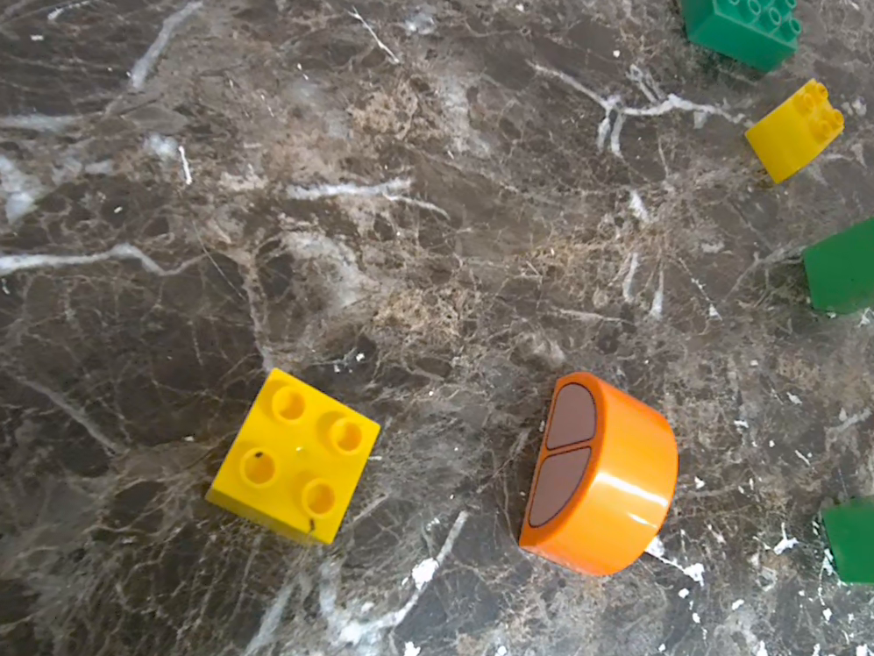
[request] Could you tell me the width of the yellow square brick? [meters]
[reply] The yellow square brick: about 0.03 m.
